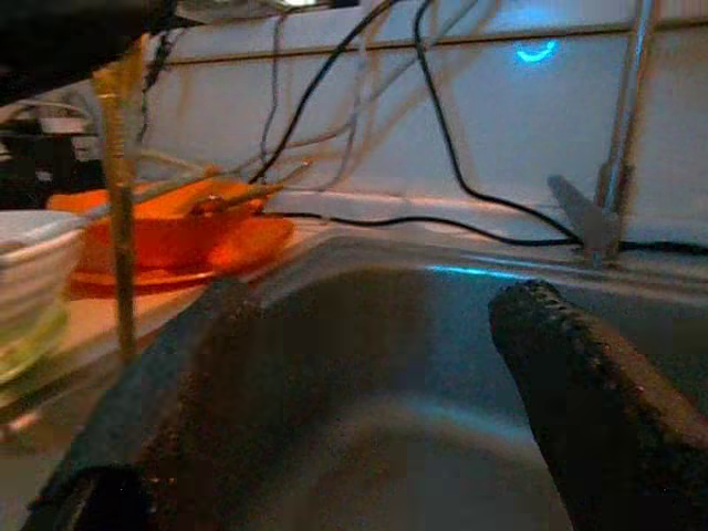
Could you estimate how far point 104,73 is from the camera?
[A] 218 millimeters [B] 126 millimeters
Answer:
B
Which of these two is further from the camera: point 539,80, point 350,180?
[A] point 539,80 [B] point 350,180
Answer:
B
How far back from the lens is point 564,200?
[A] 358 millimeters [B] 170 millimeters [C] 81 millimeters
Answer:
A
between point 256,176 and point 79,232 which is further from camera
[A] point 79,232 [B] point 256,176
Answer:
B
